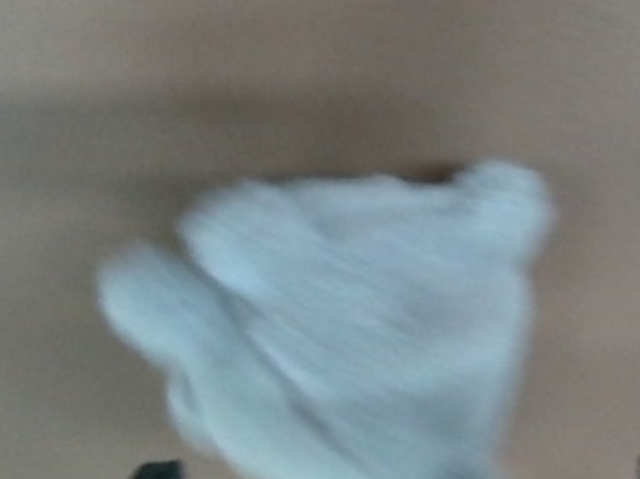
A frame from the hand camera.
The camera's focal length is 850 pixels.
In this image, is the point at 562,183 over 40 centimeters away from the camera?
No.
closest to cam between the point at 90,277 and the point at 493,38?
The point at 493,38.
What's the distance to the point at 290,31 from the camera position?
Approx. 25.1 centimeters.
